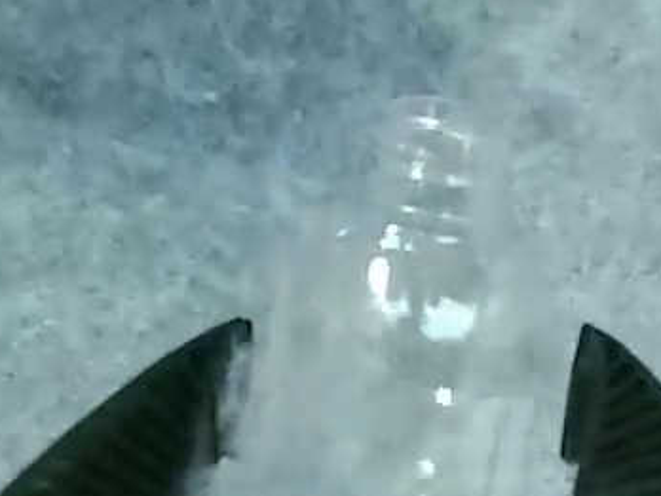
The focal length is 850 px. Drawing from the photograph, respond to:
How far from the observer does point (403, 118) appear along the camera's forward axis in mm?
137

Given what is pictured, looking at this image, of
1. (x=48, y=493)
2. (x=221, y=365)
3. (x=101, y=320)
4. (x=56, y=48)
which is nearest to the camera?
(x=48, y=493)

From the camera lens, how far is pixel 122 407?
10.4 centimetres

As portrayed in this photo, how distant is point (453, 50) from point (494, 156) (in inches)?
0.76

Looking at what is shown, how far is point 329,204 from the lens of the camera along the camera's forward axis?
144 mm

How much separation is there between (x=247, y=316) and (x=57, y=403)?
4.1cm

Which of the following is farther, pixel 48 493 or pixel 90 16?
pixel 90 16

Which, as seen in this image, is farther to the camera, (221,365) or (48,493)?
(221,365)

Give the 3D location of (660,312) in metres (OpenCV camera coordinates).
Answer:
(0.058, 0.011, 0.151)

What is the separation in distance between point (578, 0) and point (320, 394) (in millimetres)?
81

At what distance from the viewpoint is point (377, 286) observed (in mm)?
151

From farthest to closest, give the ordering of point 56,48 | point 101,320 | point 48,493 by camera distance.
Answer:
point 101,320 → point 56,48 → point 48,493

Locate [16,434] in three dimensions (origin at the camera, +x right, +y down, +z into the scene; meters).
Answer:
(-0.060, 0.035, 0.168)

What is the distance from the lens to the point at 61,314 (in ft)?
0.510

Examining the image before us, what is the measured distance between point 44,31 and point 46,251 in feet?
0.127

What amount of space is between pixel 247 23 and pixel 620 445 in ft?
0.262

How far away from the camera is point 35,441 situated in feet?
0.554

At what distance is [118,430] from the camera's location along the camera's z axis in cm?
10.0

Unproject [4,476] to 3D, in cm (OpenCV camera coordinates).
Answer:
(-6.4, 4.4, 17.3)

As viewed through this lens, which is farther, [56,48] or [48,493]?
[56,48]

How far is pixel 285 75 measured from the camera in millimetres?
135

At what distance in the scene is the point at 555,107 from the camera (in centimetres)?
13.6
